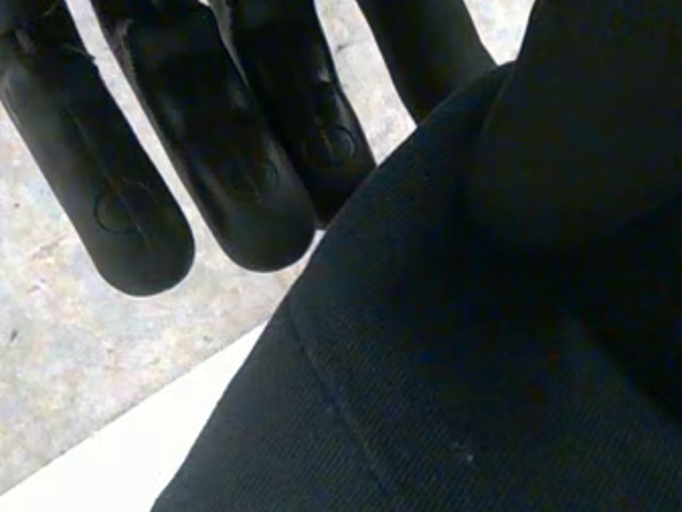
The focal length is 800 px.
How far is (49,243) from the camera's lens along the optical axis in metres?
0.603

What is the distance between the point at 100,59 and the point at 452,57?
0.514 meters

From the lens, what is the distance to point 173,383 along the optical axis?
0.642 metres

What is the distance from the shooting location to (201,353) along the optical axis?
656 mm

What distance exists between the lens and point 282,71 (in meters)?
0.139

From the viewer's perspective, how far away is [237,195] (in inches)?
5.02

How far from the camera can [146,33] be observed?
127 mm

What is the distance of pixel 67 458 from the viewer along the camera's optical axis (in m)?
0.604

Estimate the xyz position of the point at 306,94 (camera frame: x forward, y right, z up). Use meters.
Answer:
(0.139, -0.006, 0.028)

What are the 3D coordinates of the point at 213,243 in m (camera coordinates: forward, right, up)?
(0.653, -0.104, 0.010)

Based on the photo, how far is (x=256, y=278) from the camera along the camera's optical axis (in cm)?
66.9

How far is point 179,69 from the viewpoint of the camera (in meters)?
0.127

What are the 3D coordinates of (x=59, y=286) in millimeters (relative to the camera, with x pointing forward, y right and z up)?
(608, -214, -23)
